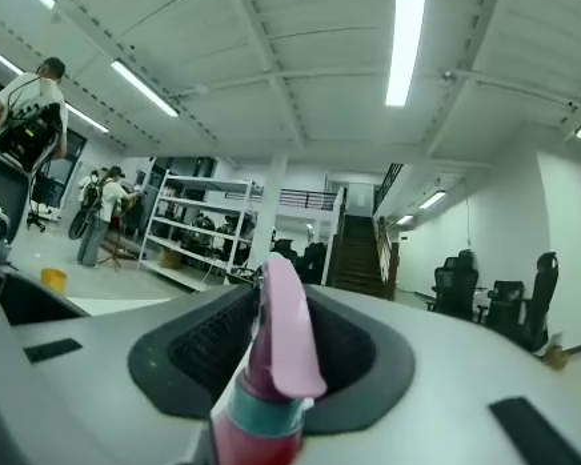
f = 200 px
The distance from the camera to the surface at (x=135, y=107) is 2.57 m.
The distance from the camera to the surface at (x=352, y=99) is 2.11 m.
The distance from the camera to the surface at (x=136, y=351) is 0.05 m.
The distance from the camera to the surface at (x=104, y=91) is 2.07 m.
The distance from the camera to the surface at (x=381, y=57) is 1.44 m.
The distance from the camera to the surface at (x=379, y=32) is 1.17 m.
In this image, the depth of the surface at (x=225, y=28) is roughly 1.27 m.
